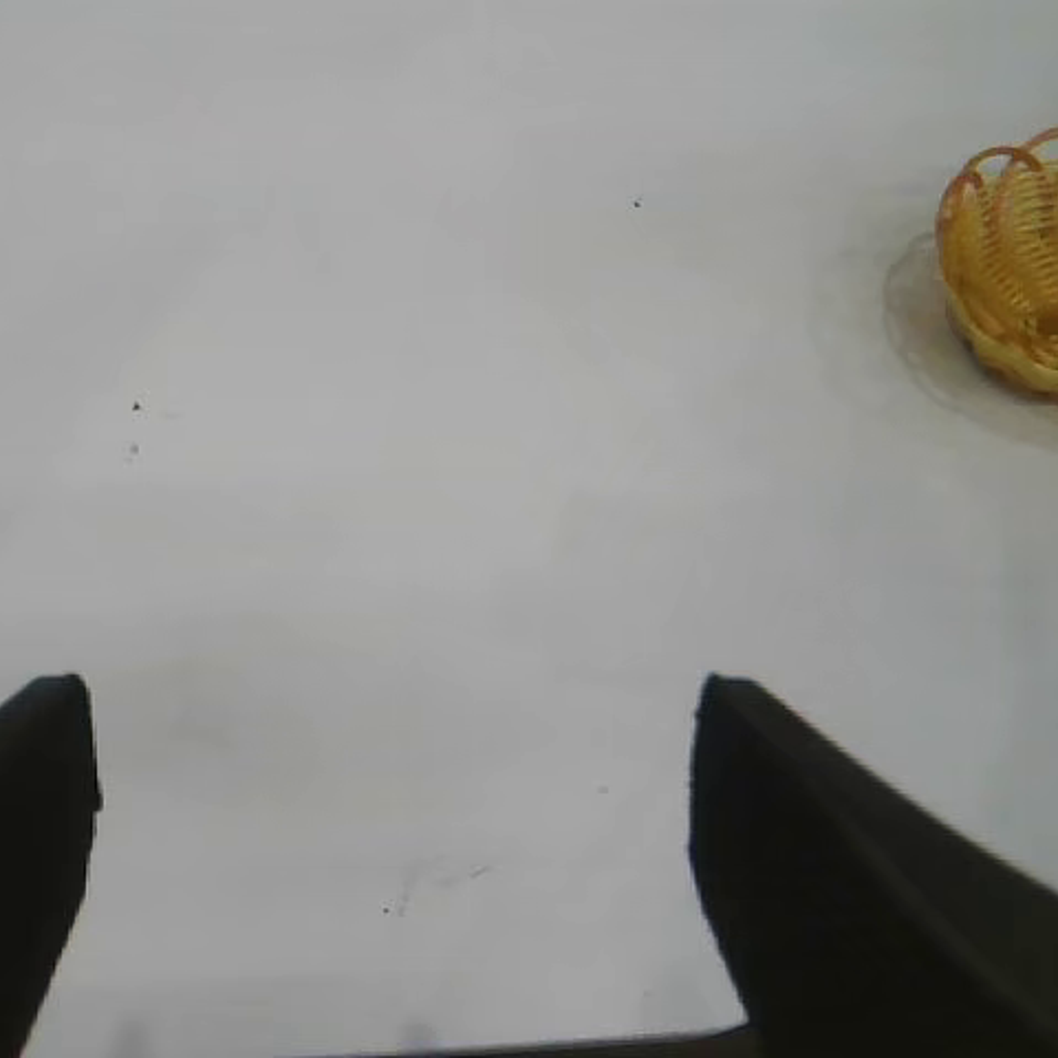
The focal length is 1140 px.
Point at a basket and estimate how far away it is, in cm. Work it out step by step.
Pixel: (1012, 208)
Edge pixels: (1010, 148), (1010, 384)
Apparent size = 384 - 148 = 236 px
True size ≈ 8.7 cm
Distance from the camera = focal length × true size / apparent size = 1140 × 8.7 / 236 = 42.0 cm
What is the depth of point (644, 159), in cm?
49.3
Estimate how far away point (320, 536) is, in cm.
39.2
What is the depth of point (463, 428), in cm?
41.7
